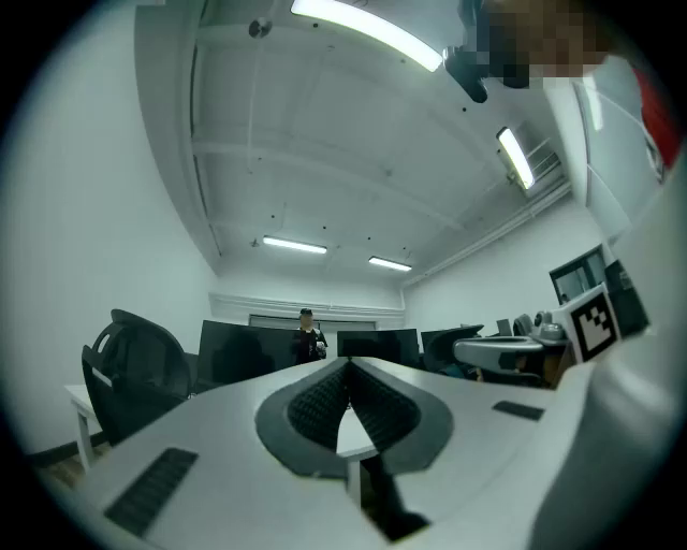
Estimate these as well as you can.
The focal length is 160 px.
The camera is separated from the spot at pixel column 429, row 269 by 4.1 meters.
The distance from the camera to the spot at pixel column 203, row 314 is 2.6 meters.
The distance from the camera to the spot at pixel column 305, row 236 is 3.6 meters.
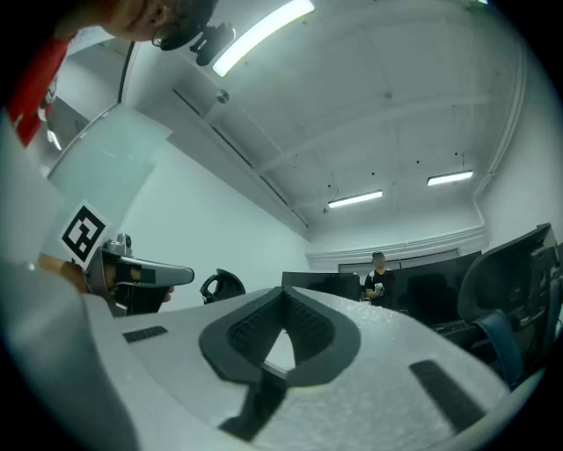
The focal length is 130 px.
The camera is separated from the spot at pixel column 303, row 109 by 1.8 meters.
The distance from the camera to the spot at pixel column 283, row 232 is 3.4 meters.
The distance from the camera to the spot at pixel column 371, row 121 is 1.6 meters.
